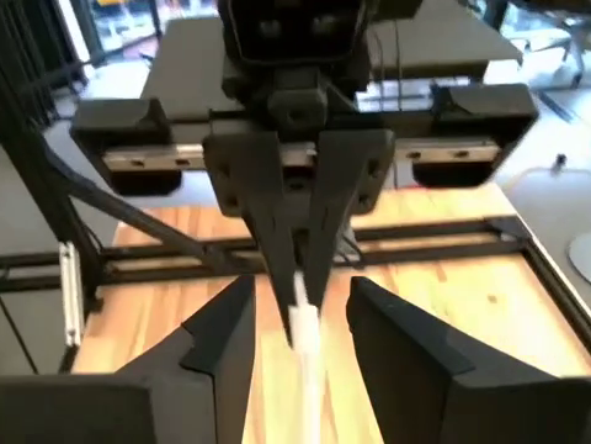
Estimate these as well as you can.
In the real scene, point <276, 225> and point <563, 349> are separated by 59.6cm, point to point.
The z-distance from the camera to point <276, 225> is 14.1cm.
From the viewpoint of this photo, point <368, 352> is 9.1cm away.
From the lens, point <563, 349> is about 57.0cm away.
